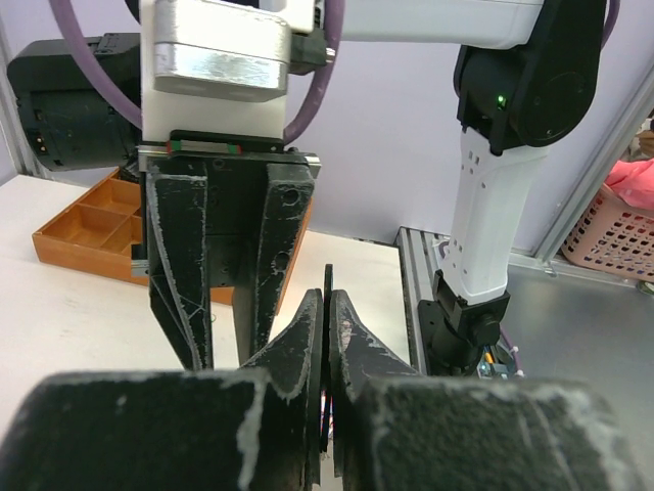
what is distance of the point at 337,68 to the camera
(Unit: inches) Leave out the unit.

25.3

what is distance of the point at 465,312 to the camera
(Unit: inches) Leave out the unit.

17.9

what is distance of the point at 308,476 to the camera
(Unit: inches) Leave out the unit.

2.8

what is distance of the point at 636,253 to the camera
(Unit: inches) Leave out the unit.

30.2

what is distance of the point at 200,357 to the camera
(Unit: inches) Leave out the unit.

7.0

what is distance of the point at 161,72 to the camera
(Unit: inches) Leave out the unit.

4.5

